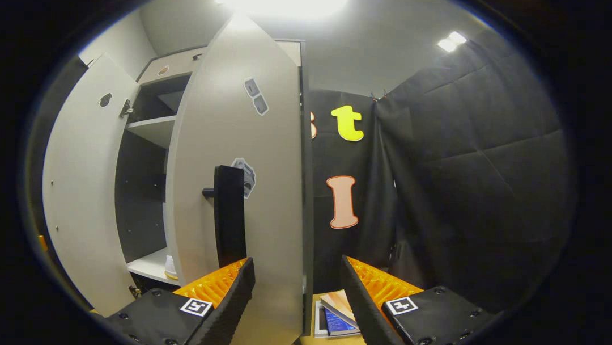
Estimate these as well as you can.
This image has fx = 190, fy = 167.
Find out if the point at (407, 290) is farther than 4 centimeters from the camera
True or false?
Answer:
True
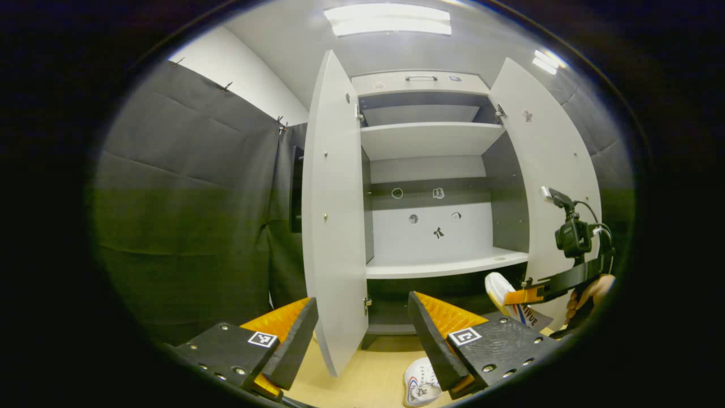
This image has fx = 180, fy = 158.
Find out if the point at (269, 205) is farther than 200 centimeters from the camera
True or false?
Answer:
False
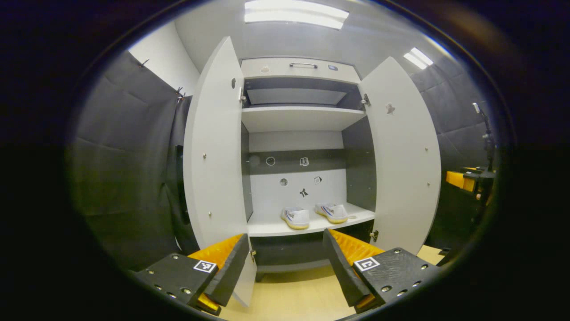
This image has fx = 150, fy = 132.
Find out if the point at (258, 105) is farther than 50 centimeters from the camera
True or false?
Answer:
True
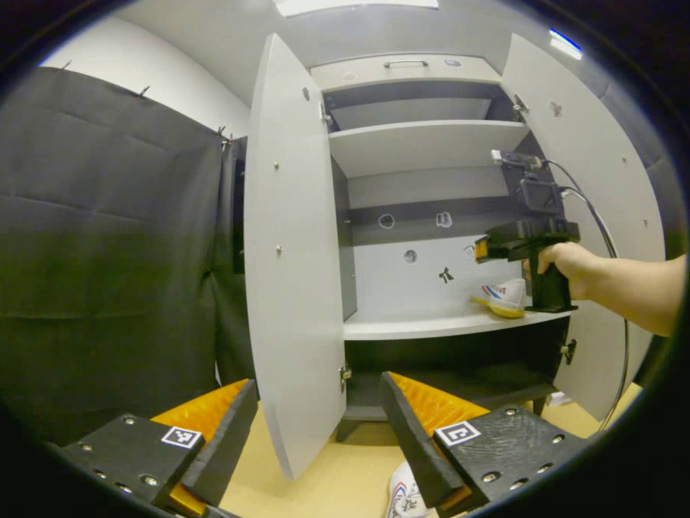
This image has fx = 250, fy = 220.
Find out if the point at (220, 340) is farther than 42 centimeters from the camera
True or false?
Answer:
True
